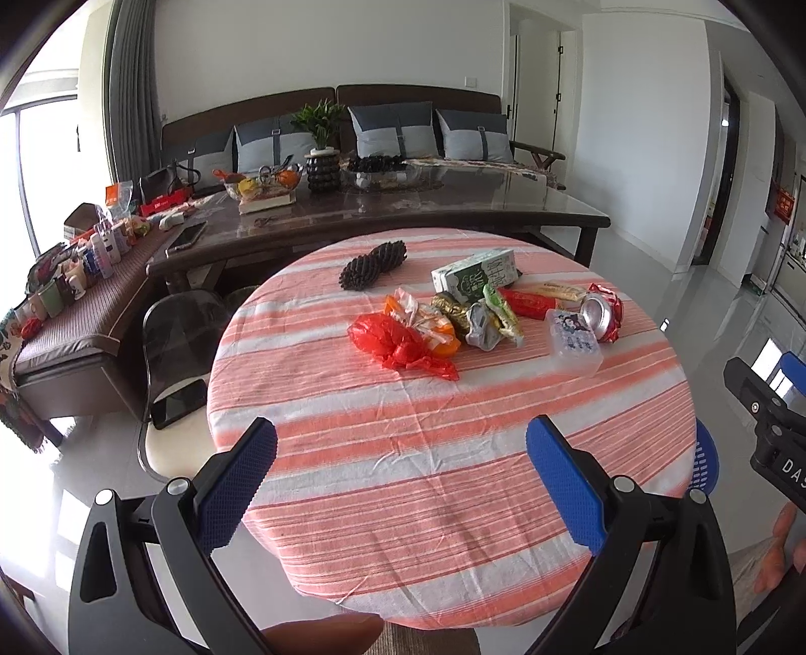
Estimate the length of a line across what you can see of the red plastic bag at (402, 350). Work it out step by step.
Actual size ≈ 10.3 cm
Endpoints: (357, 318), (438, 376)
Apparent size = √((438 − 357)² + (376 − 318)²) = 100 px
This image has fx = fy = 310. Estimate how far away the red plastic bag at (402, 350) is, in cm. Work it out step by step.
Distance from the camera = focal length × actual size / apparent size = 310 × 10.3 / 100 = 31.9 cm
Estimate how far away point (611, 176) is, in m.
2.043
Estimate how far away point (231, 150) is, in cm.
153.4
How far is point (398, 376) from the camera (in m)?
0.319
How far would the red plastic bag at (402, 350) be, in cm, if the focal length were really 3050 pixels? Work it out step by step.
Distance from the camera = focal length × actual size / apparent size = 3050 × 10.3 / 100 = 314.2 cm
